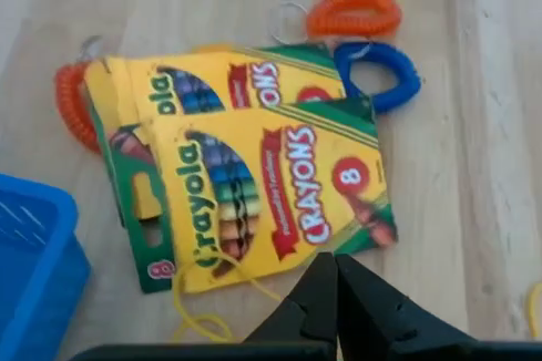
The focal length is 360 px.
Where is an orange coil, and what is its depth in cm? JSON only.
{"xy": [74, 100], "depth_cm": 16.0}
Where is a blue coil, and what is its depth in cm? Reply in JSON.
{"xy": [380, 75], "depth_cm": 20.6}
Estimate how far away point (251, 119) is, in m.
0.15
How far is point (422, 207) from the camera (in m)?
0.18
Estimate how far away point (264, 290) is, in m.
0.15
